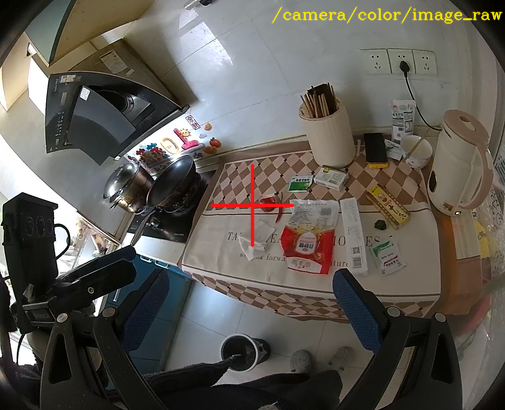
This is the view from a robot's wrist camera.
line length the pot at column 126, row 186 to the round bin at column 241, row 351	118 centimetres
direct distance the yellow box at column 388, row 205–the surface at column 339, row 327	83 centimetres
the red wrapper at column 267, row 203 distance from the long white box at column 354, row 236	30 centimetres
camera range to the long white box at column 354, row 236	40 centimetres
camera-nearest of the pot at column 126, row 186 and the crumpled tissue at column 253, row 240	the crumpled tissue
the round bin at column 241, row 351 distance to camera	99 centimetres
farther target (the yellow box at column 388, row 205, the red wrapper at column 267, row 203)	the red wrapper
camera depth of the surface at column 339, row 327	89 centimetres
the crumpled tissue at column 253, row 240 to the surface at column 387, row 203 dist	40 centimetres
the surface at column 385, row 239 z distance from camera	39 centimetres
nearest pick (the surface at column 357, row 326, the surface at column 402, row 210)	the surface at column 357, row 326
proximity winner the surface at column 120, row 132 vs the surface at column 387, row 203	the surface at column 387, row 203
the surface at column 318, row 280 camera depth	42 centimetres
